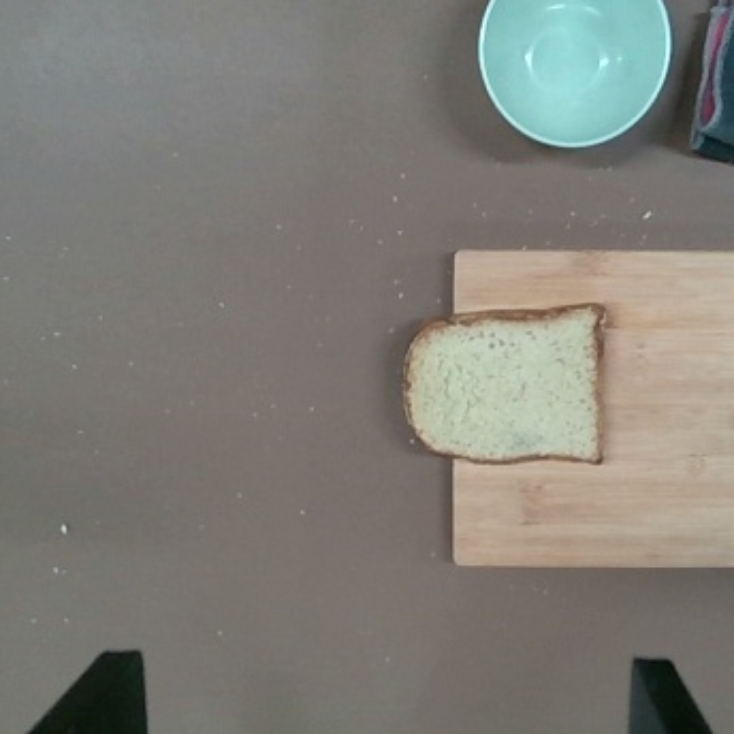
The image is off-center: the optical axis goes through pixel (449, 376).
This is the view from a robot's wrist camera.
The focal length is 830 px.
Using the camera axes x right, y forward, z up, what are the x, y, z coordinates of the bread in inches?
(1.5, 22.9, -0.2)

